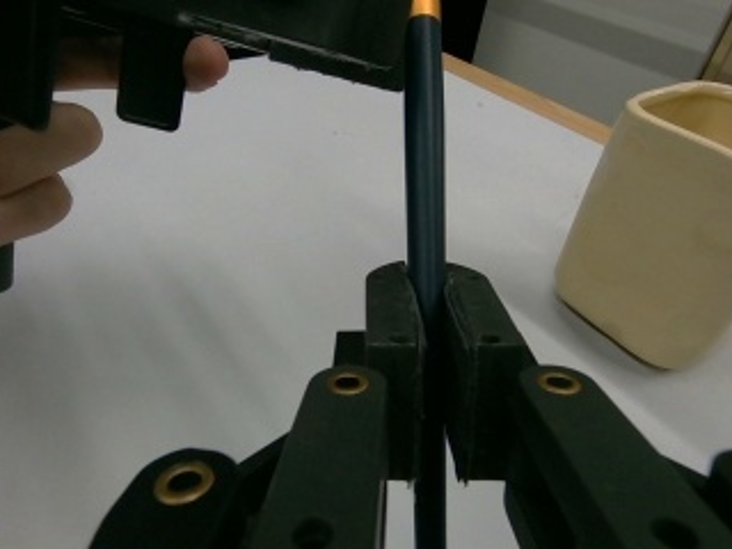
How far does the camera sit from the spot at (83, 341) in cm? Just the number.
22.6

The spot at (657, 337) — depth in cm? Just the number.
22.1

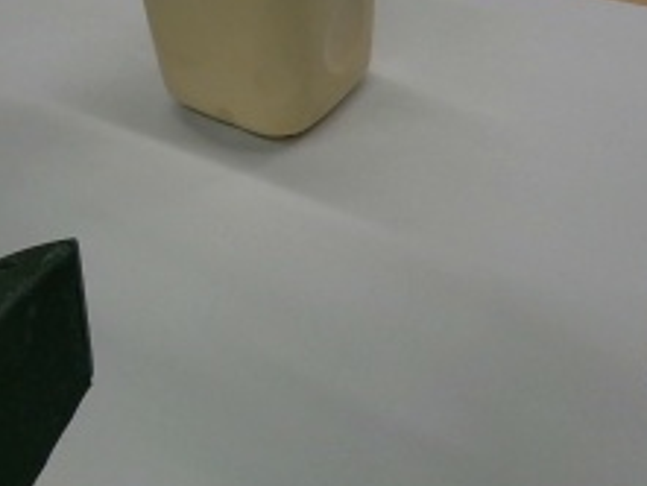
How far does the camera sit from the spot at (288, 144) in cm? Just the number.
28.0

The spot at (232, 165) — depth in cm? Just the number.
27.2

